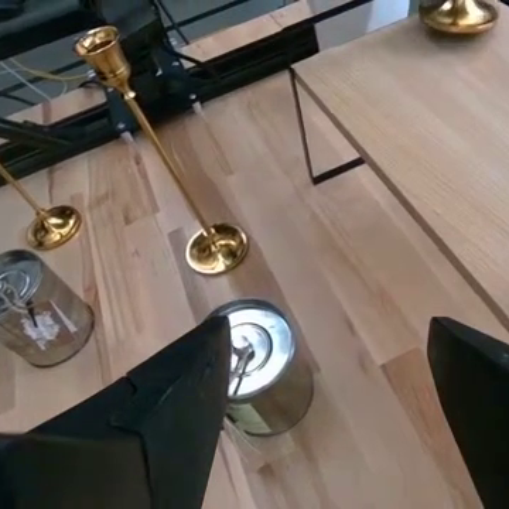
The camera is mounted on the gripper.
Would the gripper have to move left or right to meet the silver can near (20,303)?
I'm going with left.
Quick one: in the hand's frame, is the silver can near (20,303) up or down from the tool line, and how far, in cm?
Move the gripper 11.4 centimetres down.
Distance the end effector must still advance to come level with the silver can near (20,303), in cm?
Roughly 24.6 centimetres ahead of the tips.
